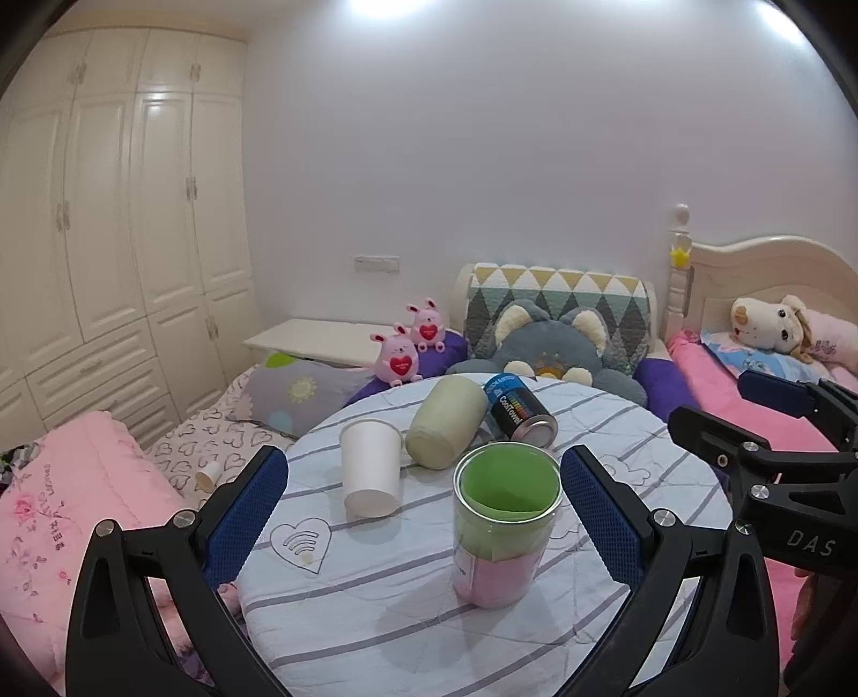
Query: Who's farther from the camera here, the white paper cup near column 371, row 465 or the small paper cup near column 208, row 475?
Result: The small paper cup
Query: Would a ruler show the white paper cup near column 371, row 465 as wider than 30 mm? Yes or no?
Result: Yes
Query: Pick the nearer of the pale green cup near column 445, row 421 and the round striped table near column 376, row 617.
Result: The round striped table
